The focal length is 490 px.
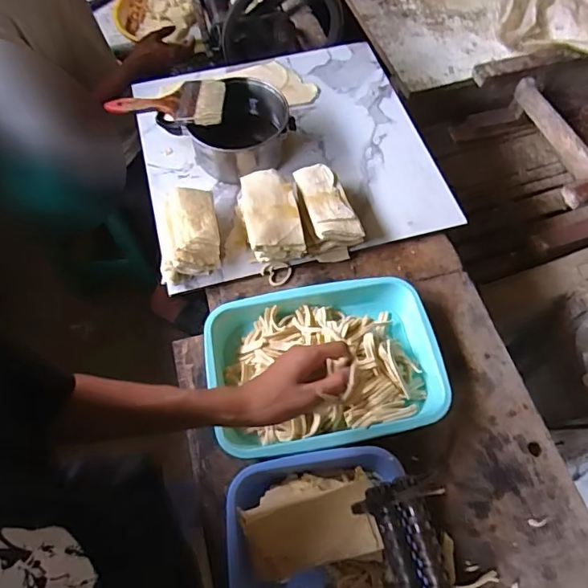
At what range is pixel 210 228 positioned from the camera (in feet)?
2.33

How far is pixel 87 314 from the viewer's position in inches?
61.84

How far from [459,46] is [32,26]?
1028mm

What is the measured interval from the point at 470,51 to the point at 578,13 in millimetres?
273

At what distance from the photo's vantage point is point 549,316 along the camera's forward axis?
1044mm

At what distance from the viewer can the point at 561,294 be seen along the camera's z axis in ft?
3.28

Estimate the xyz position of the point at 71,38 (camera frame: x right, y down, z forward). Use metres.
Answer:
(-0.446, -0.512, 0.987)

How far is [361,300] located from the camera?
2.395 ft

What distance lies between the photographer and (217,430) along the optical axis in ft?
2.01

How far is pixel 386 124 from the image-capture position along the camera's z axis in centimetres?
91.8

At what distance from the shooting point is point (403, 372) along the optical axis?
0.69 meters

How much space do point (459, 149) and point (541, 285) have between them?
0.52m

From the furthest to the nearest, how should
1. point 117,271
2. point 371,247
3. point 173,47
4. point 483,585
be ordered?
point 117,271, point 173,47, point 371,247, point 483,585

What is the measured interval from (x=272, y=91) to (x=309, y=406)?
22.69 inches

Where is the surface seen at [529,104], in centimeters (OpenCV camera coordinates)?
(61.4, -49.5, 128.1)

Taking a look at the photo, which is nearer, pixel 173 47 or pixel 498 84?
pixel 173 47

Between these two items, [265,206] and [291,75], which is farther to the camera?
[291,75]

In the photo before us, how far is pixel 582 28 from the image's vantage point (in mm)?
1263

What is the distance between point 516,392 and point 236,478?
1.312 feet

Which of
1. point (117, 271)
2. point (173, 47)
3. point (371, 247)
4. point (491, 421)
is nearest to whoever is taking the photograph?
point (491, 421)

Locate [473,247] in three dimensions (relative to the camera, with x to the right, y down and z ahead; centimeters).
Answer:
(45.0, -11.8, 123.3)

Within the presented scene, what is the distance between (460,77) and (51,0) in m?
0.98
